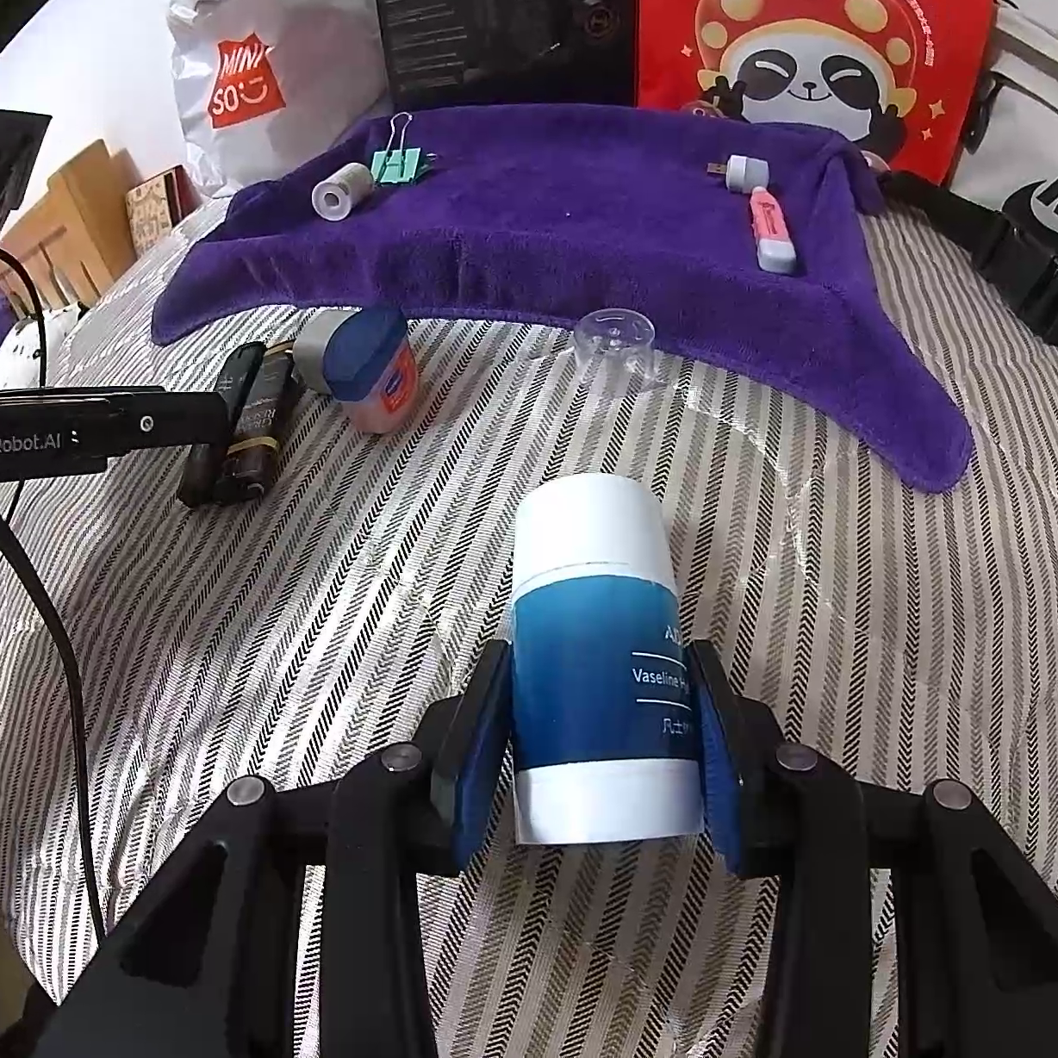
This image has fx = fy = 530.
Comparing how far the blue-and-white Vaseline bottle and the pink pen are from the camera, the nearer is the blue-and-white Vaseline bottle.
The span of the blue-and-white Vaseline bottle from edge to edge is 0.03 m.
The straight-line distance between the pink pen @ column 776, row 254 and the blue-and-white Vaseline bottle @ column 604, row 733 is 0.20 m.
